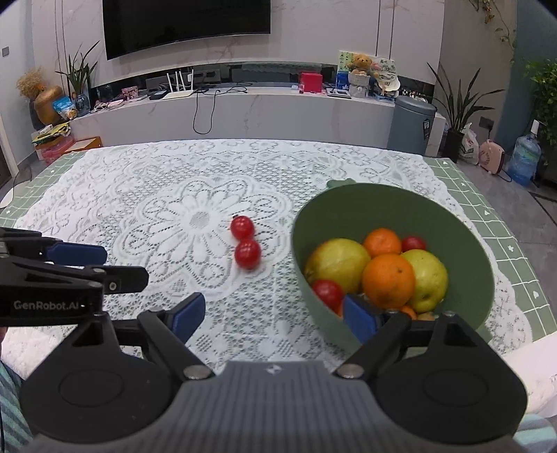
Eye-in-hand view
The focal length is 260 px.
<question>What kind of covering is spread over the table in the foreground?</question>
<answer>It is a white patterned tablecloth with a checked border.</answer>
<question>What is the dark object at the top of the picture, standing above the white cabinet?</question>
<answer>It is a flat black screen that looks like a television.</answer>
<question>Which one is closer to the lens, the green checked table cover at pixel <487, 216> or the white console at pixel <243, 111>, in this image?</question>
<answer>That's the green checked table cover.</answer>
<question>Length of the straight line joining the white console at pixel <243, 111> and the green checked table cover at pixel <487, 216>? (in cm)</question>
<answer>Around 144.5 centimetres, point to point.</answer>
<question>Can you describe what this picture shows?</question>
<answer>A black robotic gripper reaches over a covered table holding a large container of fruit and two small red items, with a white cabinet and a screen in the background.</answer>
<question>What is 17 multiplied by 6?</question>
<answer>17 multiplied by 6 is 102.</answer>
